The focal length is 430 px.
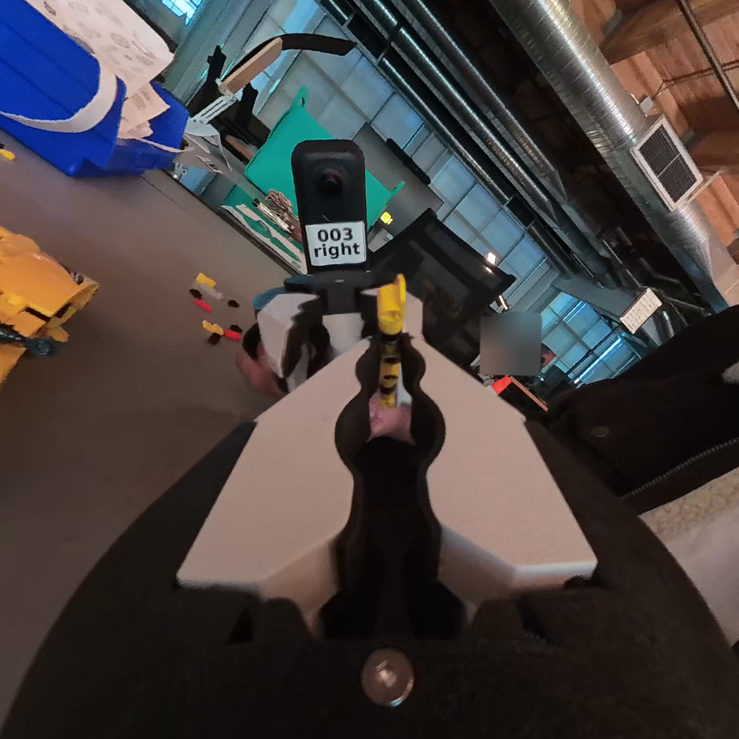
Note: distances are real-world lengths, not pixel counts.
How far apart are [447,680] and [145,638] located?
0.040 metres

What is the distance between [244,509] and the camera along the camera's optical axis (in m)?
0.076

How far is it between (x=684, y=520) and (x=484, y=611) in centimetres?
29.6

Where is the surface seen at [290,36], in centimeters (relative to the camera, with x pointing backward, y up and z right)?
(-134.7, 100.4, -22.9)

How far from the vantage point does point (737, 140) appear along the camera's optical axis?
3.259 meters

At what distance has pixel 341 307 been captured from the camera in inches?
10.70

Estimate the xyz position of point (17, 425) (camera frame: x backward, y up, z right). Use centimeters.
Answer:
(-18.6, -2.4, -14.3)

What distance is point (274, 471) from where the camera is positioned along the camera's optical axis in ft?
0.273

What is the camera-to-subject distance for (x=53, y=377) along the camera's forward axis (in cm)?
21.9

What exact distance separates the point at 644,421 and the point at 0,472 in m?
0.384

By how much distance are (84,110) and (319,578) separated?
0.442 metres

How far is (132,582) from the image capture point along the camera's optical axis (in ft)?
0.214

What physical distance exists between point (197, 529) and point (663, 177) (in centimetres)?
433.1

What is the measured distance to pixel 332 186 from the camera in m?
0.274

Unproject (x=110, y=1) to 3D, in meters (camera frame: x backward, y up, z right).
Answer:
(-0.503, 0.402, -0.280)

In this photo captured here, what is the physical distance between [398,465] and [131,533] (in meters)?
0.296

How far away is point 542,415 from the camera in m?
0.469

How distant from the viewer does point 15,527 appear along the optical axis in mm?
154
